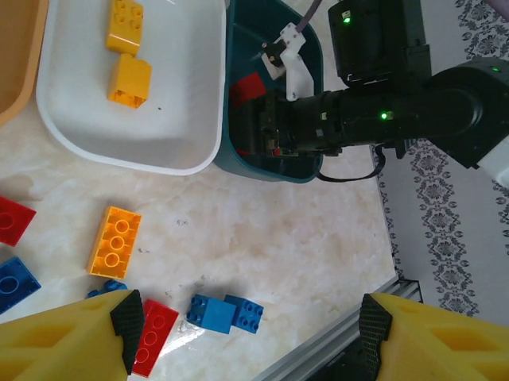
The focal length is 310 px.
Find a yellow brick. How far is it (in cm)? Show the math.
Position in the image: (130, 83)
Endpoints: (125, 105), (136, 60)
Size in pixels = sqrt((136 - 125)**2 + (105 - 60)**2) = 46 px
Real size ~ 4.7 cm
Depth = focal length * real size / size in pixels = 310 * 4.7 / 46 = 31.7 cm
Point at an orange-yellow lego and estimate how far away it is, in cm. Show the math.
Position in the image: (114, 245)
Endpoints: (104, 276), (124, 210)
Size in pixels = sqrt((124 - 104)**2 + (276 - 210)**2) = 69 px
Real size ~ 6.2 cm
Depth = focal length * real size / size in pixels = 310 * 6.2 / 69 = 27.9 cm
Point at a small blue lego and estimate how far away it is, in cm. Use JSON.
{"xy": [18, 283], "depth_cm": 24.5}
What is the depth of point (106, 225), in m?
0.29
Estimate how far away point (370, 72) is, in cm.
26.0
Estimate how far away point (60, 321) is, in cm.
7.1
